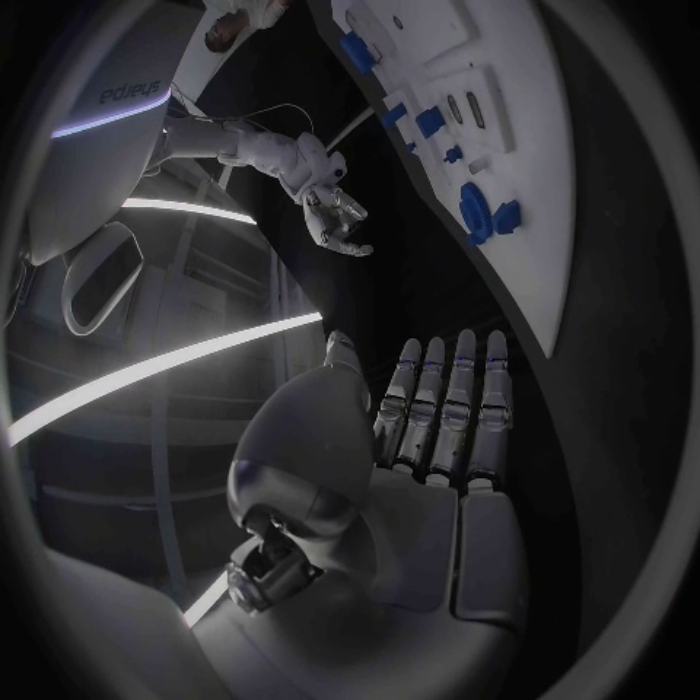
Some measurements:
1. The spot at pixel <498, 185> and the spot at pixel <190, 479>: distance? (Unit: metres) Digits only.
2.74
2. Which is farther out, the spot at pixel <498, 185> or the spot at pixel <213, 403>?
spot at pixel <213, 403>
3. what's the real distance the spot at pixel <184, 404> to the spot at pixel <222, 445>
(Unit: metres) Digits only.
0.62
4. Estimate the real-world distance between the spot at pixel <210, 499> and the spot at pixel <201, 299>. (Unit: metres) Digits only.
2.16
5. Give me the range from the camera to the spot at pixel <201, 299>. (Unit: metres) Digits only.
2.36
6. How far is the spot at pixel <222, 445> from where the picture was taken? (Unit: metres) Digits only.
1.96
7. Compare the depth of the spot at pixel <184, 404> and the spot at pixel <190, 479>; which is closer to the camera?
spot at pixel <190, 479>
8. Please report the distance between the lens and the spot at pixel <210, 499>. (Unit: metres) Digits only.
1.68
